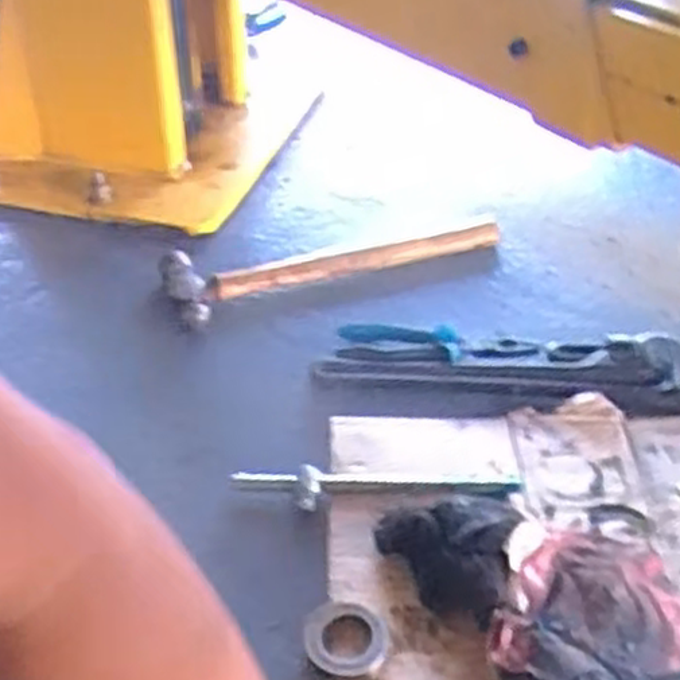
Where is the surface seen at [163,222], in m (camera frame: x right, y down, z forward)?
(-0.225, -0.149, 1.214)

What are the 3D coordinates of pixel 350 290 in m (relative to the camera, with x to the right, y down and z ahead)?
(0.012, -0.057, 1.103)

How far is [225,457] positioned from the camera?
34.53 inches

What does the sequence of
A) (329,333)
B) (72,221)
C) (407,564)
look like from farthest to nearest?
(72,221) → (329,333) → (407,564)

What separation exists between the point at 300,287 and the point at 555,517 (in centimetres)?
40.9

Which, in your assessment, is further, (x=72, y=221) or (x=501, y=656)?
(x=72, y=221)

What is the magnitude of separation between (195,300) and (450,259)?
303 millimetres

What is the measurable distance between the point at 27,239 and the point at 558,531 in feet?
2.384

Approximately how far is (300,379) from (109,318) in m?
0.244

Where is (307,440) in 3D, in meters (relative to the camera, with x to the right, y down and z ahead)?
(-0.030, 0.093, 0.899)

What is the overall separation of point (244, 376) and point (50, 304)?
277 millimetres

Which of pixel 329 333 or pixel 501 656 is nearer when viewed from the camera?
pixel 501 656

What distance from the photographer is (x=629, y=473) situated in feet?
2.855

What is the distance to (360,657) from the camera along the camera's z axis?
71.5 centimetres

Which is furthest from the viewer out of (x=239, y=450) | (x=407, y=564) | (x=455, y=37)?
(x=239, y=450)

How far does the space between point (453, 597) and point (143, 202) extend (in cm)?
69.4

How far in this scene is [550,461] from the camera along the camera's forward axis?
0.881 metres

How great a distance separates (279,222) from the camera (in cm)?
120.4

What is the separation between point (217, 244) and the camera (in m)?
1.177

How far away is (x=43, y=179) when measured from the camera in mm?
1249

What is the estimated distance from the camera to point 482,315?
1.029 m

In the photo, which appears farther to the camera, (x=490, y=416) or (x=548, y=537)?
(x=490, y=416)

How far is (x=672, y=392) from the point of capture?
92.5cm
